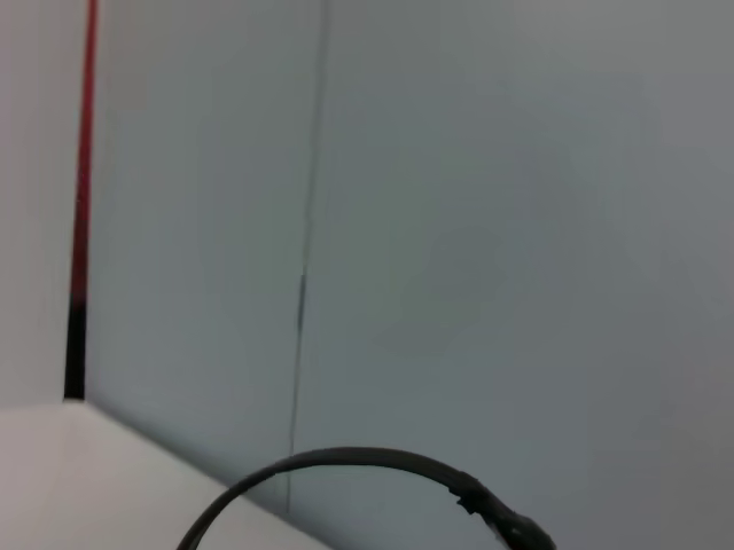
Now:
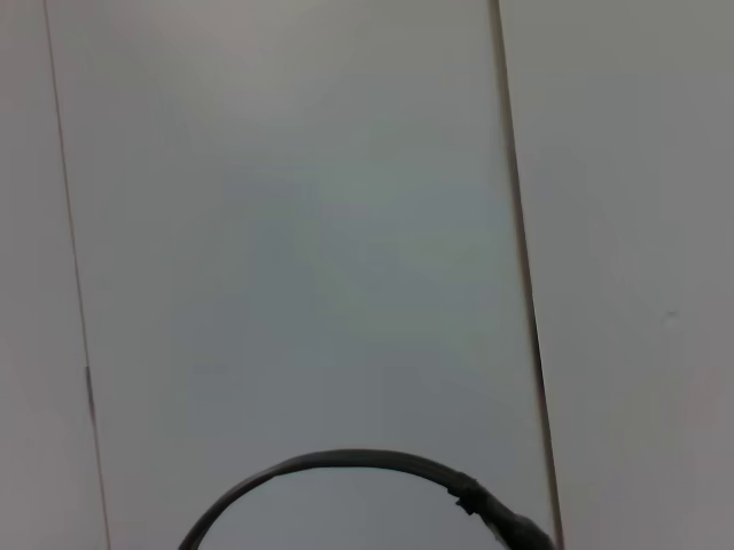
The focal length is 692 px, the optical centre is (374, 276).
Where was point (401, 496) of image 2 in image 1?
[632, 531]
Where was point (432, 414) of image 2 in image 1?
[702, 451]
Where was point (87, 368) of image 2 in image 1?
[304, 277]
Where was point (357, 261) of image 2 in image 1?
[646, 236]
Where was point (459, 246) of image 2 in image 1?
out of view
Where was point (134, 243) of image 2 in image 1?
[377, 156]
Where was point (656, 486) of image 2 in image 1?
out of view
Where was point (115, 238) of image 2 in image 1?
[357, 147]
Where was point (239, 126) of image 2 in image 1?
[530, 38]
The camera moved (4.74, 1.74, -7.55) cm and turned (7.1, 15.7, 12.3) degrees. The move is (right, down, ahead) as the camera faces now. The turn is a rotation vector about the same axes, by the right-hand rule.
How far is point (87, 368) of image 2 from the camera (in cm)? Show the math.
Match in image 1: (304, 277)
Lens distortion: small
Corrected for the turn = (304, 277) rotated by (-7.1, -15.7, -12.3) degrees = (113, 404)
Shift in y = 404 - 368 = 36 px
Pixels from centre = 404 - 276 = 128 px
Depth = (focal length * move down - pixels from centre * move ahead) / shift = (692 * 1.74 - 128 * (-7.55)) / 36 = (1204.08 - (-966.4)) / 36 = 2170.48 / 36 = 60.3 cm
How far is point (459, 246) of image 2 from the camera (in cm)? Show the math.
Match in image 1: out of view, so can't triangulate
Estimated depth ≈ 43.5 cm
